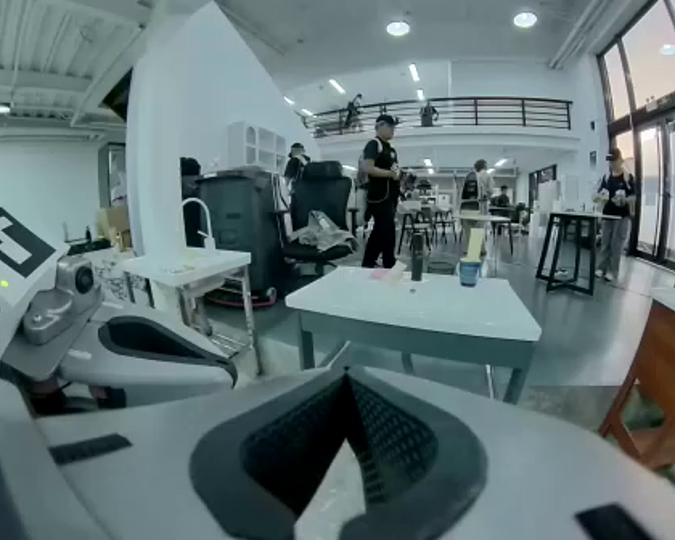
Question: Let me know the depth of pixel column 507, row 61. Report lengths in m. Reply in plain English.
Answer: 4.1m.

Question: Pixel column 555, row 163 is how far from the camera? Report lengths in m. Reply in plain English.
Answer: It's roughly 4.9m from the lens.

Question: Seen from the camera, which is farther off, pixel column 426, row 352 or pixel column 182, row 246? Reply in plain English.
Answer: That's pixel column 182, row 246.

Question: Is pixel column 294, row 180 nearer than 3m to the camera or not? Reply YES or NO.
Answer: YES

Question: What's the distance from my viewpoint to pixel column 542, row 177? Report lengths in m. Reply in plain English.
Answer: 5.5m.

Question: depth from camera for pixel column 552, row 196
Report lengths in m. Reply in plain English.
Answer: 4.8m, roughly.

